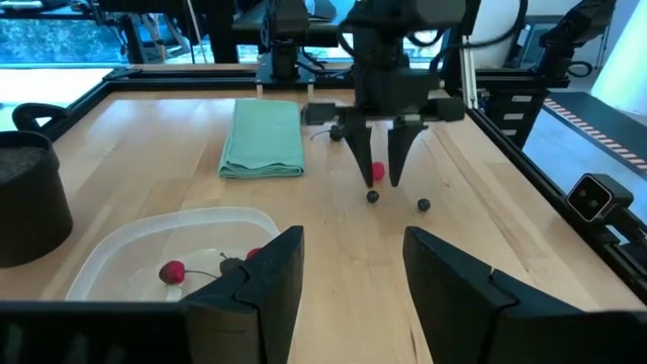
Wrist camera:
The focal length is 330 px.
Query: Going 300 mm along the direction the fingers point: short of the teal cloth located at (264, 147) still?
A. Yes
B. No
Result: A
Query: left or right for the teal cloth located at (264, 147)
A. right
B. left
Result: B
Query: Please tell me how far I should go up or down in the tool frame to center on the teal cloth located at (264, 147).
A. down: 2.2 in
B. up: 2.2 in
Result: A
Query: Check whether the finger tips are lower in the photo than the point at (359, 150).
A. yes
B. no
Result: A
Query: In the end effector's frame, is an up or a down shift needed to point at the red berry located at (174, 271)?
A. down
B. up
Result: A
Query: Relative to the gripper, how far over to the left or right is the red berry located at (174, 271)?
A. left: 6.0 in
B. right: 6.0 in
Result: A
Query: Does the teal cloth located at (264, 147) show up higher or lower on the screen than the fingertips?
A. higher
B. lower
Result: A
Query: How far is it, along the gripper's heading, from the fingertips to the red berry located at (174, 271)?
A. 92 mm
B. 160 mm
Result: B
